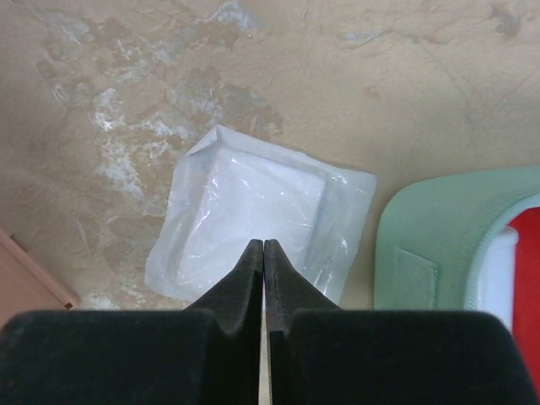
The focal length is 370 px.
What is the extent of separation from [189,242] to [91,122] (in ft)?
0.259

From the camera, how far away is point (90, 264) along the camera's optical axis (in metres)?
0.191

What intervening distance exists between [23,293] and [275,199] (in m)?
0.126

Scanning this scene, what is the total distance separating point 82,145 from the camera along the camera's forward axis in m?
0.185

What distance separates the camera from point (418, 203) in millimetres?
185

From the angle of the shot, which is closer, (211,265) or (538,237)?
(211,265)

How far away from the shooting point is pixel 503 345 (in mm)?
33

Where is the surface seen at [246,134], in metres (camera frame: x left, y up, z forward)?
(0.013, 0.036, 0.198)

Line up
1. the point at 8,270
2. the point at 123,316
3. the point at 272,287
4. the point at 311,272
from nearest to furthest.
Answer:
the point at 123,316, the point at 272,287, the point at 8,270, the point at 311,272

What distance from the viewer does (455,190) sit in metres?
0.171

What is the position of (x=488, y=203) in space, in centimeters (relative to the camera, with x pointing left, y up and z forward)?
(-8.6, -0.1, 14.5)

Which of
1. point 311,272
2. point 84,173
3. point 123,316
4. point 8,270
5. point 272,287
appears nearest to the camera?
point 123,316

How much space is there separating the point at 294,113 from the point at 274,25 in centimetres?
4.7

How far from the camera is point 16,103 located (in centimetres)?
17.8

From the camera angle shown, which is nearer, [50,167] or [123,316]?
[123,316]

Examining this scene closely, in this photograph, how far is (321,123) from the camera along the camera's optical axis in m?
0.205

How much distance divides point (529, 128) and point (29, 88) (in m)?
0.283

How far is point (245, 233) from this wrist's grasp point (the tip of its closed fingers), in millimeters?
37

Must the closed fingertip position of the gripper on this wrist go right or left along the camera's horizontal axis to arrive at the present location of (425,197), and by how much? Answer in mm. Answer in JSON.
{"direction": "right", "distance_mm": 81}

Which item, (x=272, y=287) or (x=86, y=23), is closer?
(x=272, y=287)

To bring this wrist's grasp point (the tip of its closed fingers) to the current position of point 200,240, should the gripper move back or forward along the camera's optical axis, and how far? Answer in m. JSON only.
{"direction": "forward", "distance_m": 0.028}

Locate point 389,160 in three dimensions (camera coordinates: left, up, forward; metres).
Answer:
(-0.069, 0.024, 0.213)

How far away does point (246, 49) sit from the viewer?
0.638 ft

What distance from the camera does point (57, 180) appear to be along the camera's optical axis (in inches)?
7.27

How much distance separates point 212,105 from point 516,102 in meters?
0.184

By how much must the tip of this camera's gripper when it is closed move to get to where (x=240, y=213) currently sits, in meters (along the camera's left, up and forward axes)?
(0.012, 0.012, 0.034)

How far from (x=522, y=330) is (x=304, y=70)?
0.192 metres
